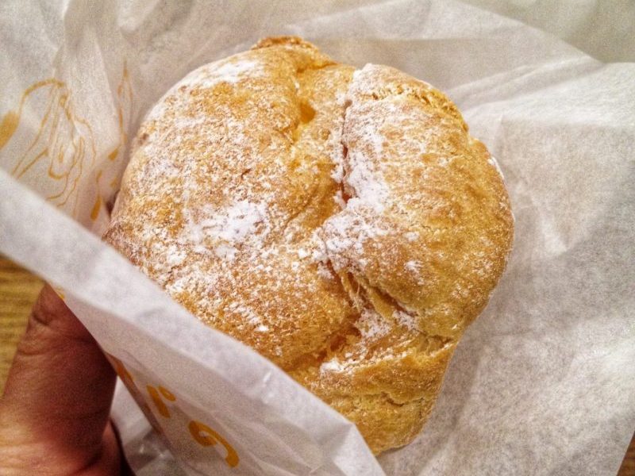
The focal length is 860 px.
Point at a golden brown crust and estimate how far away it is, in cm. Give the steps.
Pixel: (321, 224)
Edge pixels: (165, 97), (457, 335)
Span in pixels = √((457 − 165)² + (335 − 97)²) = 377 px
True span ≈ 8.5 cm
Depth = focal length × true span / span in pixels = 860 × 8.5 / 377 = 19.4 cm
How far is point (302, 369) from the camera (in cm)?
19.2
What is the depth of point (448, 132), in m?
0.198
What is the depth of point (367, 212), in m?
0.188
